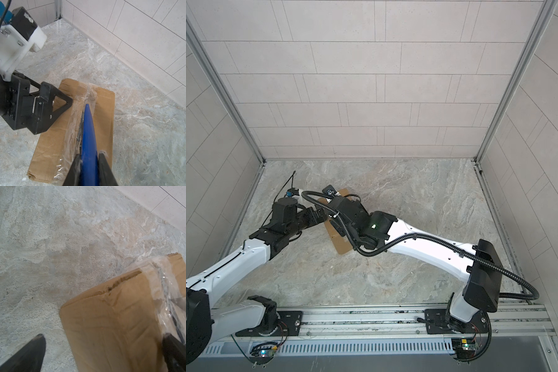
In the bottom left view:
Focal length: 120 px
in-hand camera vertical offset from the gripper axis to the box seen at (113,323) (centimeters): 2.1 up
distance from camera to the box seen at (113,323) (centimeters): 8.2
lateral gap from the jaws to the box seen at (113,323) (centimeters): 0.8 to the right
